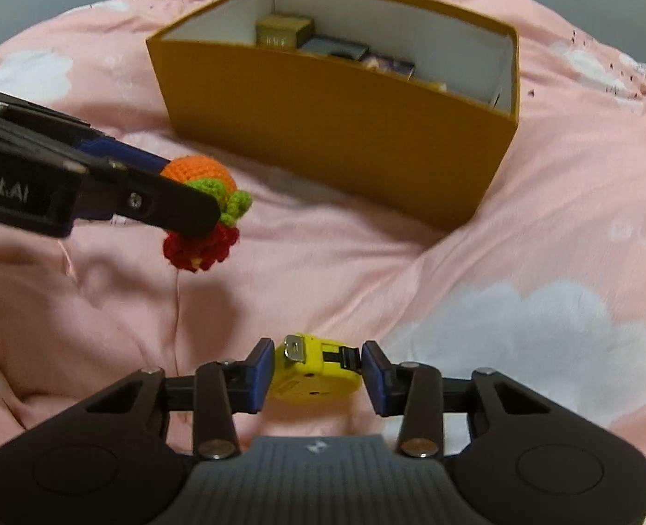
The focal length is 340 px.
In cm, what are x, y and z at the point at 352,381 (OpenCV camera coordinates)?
(1.4, 5.5, 15.5)

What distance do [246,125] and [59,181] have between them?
0.721 feet

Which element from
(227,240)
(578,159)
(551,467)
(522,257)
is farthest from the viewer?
(578,159)

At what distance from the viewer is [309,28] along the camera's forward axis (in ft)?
1.18

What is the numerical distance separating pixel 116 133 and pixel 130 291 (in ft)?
0.55

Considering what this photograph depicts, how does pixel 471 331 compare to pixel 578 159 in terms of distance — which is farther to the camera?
pixel 578 159

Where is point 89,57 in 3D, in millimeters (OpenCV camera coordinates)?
(-250, -222, 262)

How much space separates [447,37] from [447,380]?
368 millimetres

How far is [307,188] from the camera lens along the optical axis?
290mm

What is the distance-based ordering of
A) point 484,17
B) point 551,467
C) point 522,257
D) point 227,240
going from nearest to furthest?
point 551,467, point 227,240, point 522,257, point 484,17

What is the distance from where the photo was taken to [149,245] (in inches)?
9.71

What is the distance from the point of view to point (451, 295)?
0.19m

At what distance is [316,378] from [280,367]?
0.02 metres

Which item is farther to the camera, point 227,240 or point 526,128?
point 526,128

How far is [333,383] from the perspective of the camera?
15.5 cm

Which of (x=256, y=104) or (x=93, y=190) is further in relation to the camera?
(x=256, y=104)

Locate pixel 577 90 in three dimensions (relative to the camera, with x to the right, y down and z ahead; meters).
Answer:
(0.396, -0.270, 0.384)

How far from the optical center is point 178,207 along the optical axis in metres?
0.12

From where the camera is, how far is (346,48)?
356 millimetres

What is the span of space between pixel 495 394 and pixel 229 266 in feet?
0.65

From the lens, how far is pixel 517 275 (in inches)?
6.71

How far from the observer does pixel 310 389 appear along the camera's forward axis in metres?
0.15

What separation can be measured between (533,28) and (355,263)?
57.0 cm
